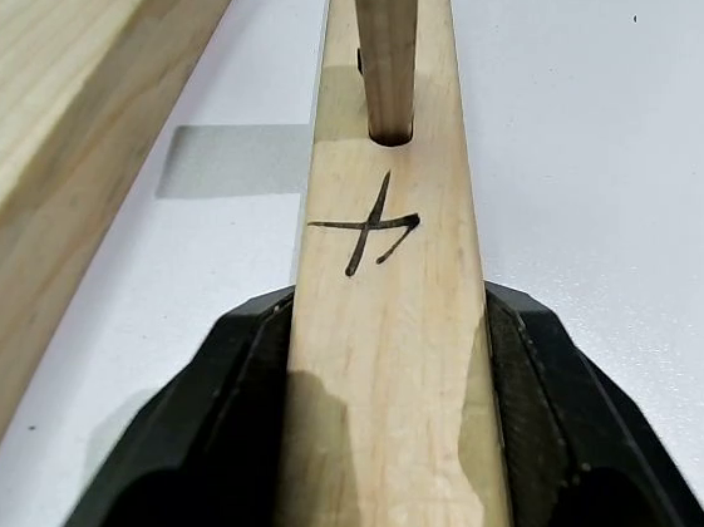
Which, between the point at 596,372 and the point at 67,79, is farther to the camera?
the point at 67,79

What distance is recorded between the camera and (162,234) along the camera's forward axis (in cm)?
12.2

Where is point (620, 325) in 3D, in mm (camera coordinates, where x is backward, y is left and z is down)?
(-100, -74, 17)

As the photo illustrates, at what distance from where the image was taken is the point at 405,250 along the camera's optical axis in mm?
88

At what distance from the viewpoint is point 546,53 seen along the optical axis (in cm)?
14.9

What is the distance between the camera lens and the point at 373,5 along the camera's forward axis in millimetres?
70

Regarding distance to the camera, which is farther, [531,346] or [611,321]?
[611,321]

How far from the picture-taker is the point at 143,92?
13.2 centimetres

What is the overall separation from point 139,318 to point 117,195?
42 millimetres

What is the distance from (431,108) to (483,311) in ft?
0.195

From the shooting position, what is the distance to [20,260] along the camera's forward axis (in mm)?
96

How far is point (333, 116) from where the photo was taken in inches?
4.24

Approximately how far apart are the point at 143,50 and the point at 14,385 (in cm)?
10.5

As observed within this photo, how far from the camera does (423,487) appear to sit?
0.221 feet

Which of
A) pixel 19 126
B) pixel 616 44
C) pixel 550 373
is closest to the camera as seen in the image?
pixel 550 373

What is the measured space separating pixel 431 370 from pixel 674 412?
6.8 cm

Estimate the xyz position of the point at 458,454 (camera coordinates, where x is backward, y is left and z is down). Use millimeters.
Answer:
(-69, -20, 36)

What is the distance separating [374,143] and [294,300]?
0.047 metres

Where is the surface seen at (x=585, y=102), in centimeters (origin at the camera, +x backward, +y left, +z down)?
(-13.7, -8.6, -5.9)

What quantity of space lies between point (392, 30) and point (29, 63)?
108 mm

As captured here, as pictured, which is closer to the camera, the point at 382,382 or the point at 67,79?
the point at 382,382

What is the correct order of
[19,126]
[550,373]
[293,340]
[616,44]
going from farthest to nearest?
[616,44] > [19,126] > [293,340] > [550,373]

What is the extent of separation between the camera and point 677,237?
0.361ft
